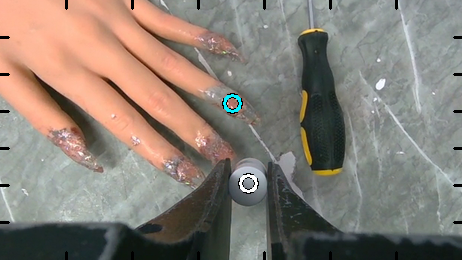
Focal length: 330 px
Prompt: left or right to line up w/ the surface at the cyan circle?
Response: Left.

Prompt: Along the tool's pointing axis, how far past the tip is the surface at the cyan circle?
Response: 1.7 inches.

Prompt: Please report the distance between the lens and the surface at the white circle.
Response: 4.8 inches.

